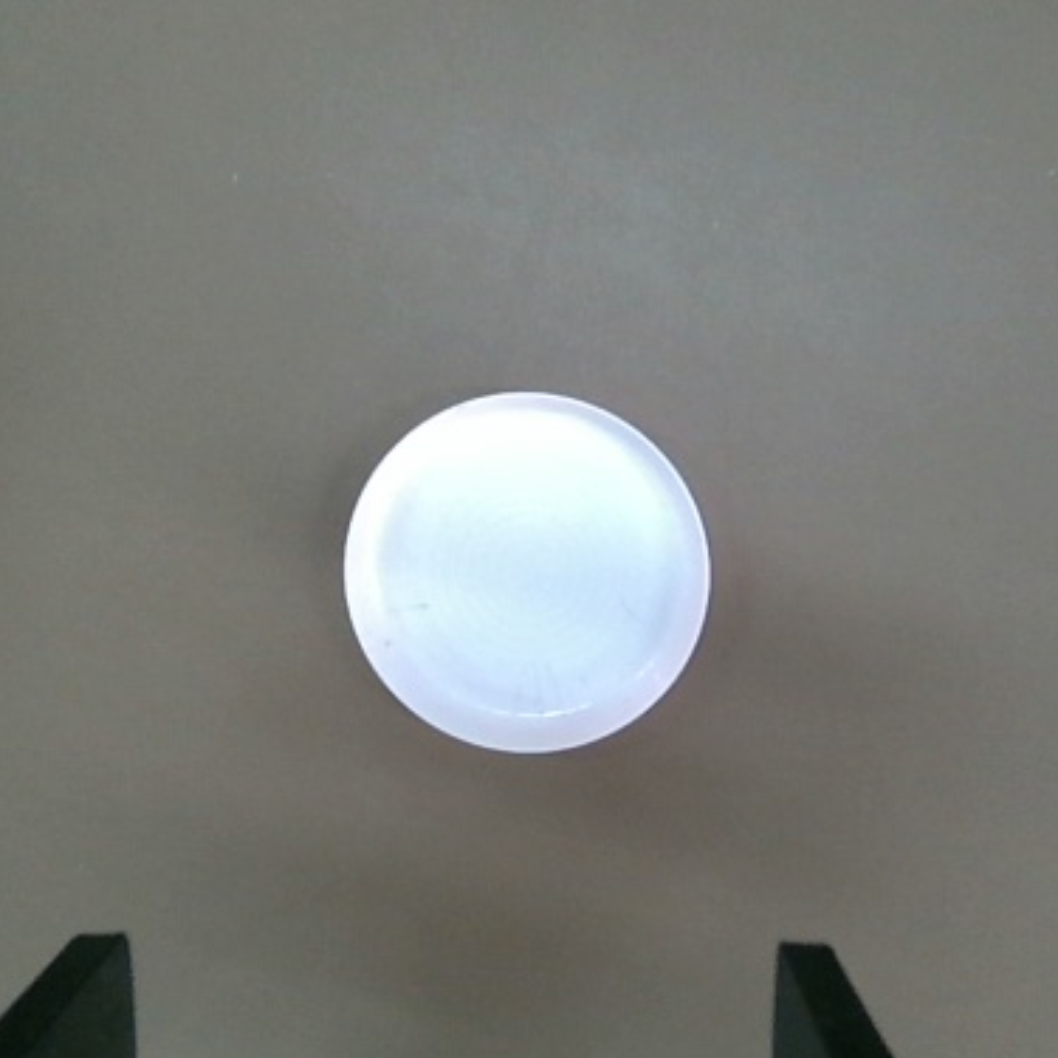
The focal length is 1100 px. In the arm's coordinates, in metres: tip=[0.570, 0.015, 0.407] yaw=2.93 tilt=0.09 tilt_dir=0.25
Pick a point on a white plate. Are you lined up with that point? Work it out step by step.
White plate: at (526, 568)
Spot straight below the gripper: (571, 566)
Error right in the image: about -0.024 m
Error up in the image: about -0.002 m
Image right, in the arm's axes = (cos(yaw), sin(yaw)) = (cos(2.93), sin(2.93)) = (-0.978, 0.210)
Image up, in the arm's axes = (-sin(yaw), cos(yaw)) = (-0.210, -0.978)
Move = error right * image right + error up * image up = -0.024 * (-0.978, 0.210) + (-0.002) * (-0.210, -0.978) = (0.024, -0.003) m
Goal = tip + move = (0.570, 0.015) + (0.024, -0.003) = (0.594, 0.012) m
Length of the move = sqrt(0.024^2 + (-0.003)^2) = 0.024 m
Lined up (within 0.02 m)? 0.024 >= 0.02, so no
